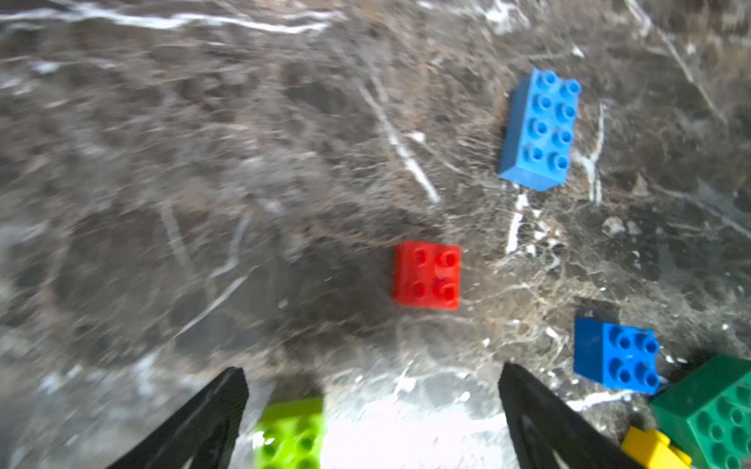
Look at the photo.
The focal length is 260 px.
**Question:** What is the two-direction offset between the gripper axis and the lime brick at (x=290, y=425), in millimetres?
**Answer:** Left: 36 mm, down: 43 mm

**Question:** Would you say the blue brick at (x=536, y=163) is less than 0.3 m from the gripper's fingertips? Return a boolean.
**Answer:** True

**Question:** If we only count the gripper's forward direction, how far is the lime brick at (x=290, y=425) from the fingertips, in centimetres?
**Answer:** 0.7 cm

